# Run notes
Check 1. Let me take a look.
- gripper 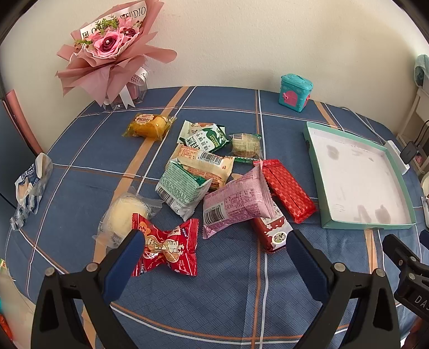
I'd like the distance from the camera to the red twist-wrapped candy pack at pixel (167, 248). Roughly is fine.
~17 centimeters.
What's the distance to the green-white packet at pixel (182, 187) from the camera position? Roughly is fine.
~22 centimeters.
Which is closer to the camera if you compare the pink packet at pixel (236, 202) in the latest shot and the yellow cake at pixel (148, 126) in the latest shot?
The pink packet.
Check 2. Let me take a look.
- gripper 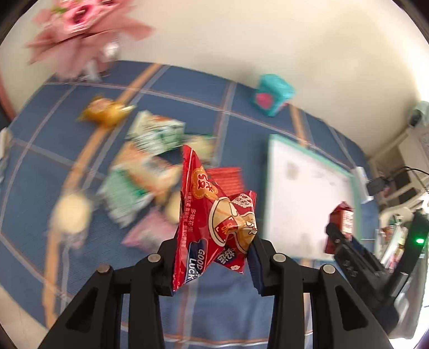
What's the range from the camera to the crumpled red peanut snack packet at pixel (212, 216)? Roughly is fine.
~9 centimeters.
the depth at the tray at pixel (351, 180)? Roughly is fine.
~37 centimeters.
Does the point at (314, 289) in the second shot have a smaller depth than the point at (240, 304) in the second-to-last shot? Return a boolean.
True
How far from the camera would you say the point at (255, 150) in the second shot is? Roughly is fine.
~33 centimeters.
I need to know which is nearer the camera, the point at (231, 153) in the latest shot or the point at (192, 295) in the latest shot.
The point at (192, 295) in the latest shot.
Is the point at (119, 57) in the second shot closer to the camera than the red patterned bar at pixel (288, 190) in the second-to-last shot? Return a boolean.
False
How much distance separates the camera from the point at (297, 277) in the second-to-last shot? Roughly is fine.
~17 centimeters.
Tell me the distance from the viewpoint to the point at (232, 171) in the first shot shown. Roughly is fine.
~28 centimeters.
